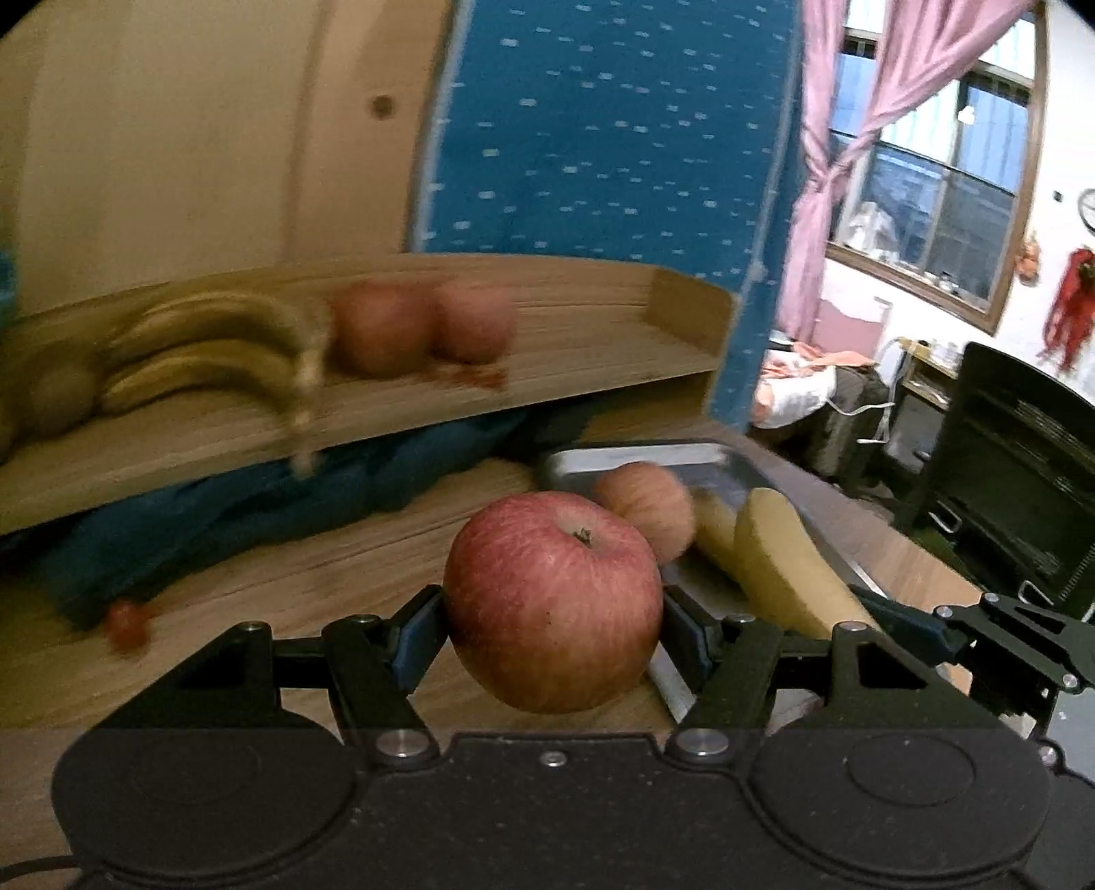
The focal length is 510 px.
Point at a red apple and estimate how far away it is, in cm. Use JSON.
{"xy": [553, 588], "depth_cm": 12.4}
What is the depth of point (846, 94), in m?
1.760
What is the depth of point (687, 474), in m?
0.420
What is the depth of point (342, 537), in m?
0.286
